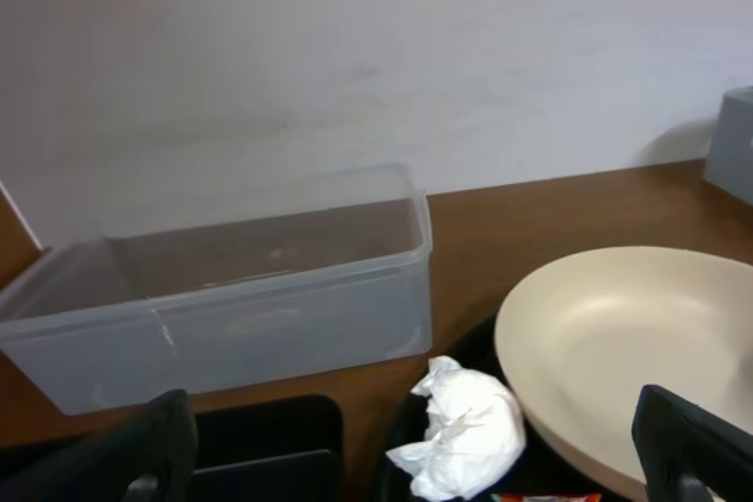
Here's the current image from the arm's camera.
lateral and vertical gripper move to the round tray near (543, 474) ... 7.1 centimetres to the right, 15.1 centimetres down
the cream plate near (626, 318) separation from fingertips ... 29.9 centimetres
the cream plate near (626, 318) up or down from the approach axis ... down
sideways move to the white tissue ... 2.5 centimetres to the right
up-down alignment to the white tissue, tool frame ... 13.2 centimetres down
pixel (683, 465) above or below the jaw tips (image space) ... below
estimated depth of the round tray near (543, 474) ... 25.3 centimetres
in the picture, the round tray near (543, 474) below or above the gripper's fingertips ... below
